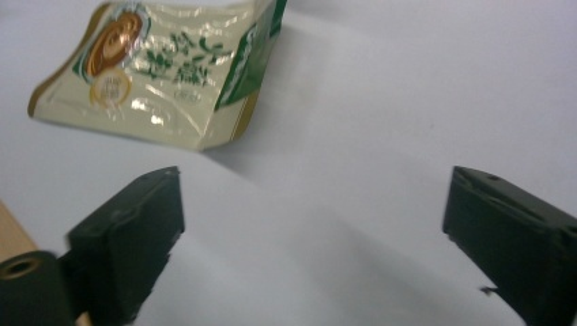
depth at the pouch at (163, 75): 19.3 centimeters
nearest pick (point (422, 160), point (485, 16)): Point (422, 160)
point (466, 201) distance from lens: 8.4 centimeters
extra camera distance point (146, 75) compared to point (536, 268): 13.0 centimeters
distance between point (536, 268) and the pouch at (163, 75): 20.4 centimeters
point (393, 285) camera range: 12.8 centimeters
